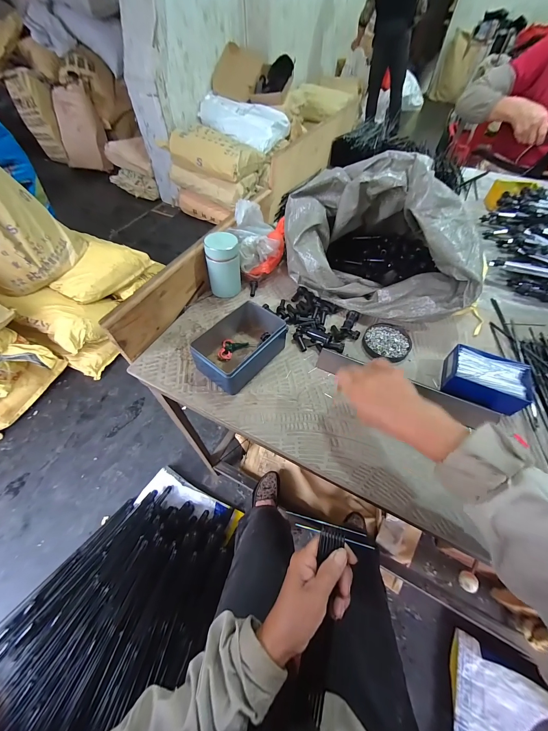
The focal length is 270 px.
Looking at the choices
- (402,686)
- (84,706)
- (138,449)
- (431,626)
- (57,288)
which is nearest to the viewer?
(402,686)

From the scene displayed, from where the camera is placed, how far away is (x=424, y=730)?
771 mm

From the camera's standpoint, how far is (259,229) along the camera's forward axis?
2.214 ft

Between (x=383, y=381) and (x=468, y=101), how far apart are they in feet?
4.96

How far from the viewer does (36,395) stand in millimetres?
1388

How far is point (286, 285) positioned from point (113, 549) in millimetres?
1079

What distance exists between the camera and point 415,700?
0.81 metres

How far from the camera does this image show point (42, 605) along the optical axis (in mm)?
928

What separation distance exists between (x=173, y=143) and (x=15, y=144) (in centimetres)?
102.5

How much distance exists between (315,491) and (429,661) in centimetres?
56.4

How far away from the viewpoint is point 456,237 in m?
0.44

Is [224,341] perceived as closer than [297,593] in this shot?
No

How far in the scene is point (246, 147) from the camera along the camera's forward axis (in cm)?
208.5

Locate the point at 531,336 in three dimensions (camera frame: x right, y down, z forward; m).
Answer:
(0.498, -0.057, 0.533)

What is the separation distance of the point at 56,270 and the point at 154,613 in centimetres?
153.3

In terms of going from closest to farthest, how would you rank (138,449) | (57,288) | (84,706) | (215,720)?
(215,720) → (84,706) → (138,449) → (57,288)

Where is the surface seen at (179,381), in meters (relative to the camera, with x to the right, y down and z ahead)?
(-0.163, 0.027, 0.468)

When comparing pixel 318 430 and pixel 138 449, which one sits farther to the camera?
pixel 138 449

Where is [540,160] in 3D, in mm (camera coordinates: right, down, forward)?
(1045, -804, 1071)

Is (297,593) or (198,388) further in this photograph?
(198,388)

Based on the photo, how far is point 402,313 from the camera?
51.9cm

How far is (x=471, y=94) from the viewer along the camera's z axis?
3.611 feet

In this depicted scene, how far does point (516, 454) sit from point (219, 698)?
367 millimetres
